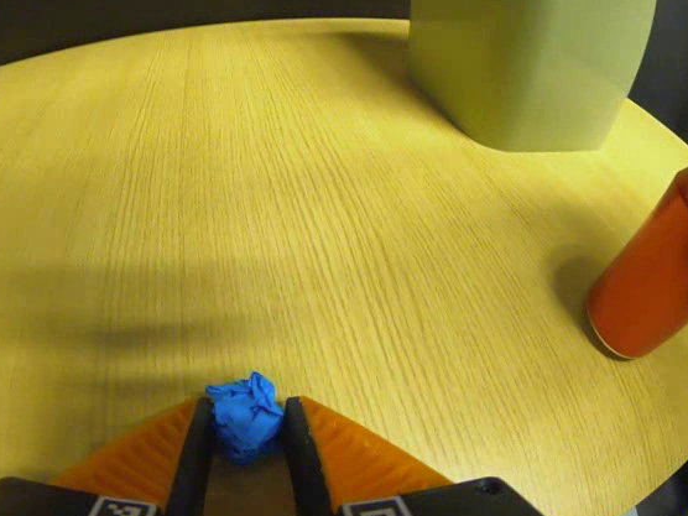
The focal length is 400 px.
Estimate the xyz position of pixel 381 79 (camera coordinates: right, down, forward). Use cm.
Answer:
(4.9, -20.8, 37.7)

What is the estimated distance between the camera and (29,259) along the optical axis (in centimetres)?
17.7

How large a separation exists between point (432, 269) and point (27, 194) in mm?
274

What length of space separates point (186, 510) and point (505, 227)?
23.9 centimetres

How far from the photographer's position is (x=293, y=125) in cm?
29.6

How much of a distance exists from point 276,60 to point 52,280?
0.361 metres

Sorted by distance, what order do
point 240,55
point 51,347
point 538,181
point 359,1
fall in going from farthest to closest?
point 359,1
point 240,55
point 538,181
point 51,347

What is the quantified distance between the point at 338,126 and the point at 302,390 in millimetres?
231

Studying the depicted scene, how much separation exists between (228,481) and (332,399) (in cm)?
5.8

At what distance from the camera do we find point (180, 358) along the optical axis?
0.520 feet

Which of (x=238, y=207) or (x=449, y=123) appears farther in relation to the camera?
(x=449, y=123)

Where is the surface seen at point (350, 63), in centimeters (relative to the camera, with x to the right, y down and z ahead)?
(1.9, -24.7, 40.2)

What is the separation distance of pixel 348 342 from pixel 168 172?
173 millimetres

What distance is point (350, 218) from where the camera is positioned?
0.231 m

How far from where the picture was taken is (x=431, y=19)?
310 millimetres

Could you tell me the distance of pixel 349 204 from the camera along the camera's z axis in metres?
0.239

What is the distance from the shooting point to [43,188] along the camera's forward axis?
0.217 m

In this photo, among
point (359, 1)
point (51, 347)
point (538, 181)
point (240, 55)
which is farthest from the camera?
point (359, 1)

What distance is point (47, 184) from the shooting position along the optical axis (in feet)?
0.721

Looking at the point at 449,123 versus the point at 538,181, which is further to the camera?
the point at 449,123

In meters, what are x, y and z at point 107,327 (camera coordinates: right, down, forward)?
(-0.110, 0.040, 0.161)

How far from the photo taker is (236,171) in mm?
249
